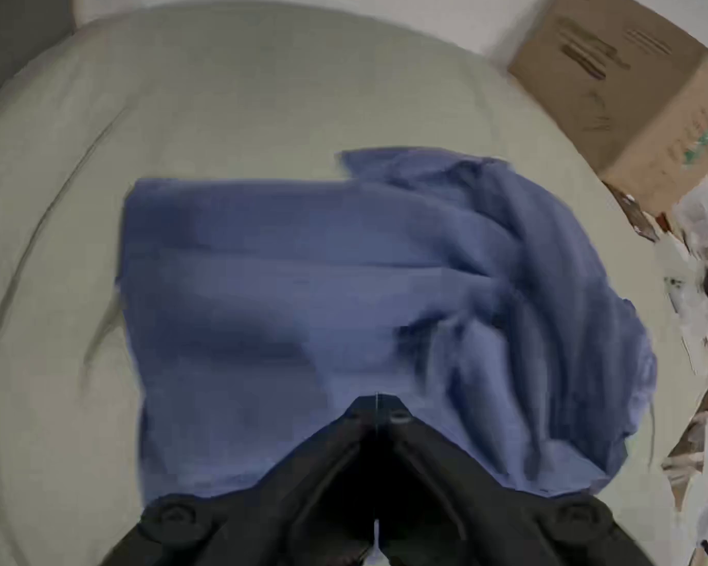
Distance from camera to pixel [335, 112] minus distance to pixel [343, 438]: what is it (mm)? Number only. 197
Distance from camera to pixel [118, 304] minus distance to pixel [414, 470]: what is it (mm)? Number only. 77
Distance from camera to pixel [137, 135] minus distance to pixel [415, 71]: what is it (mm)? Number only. -213
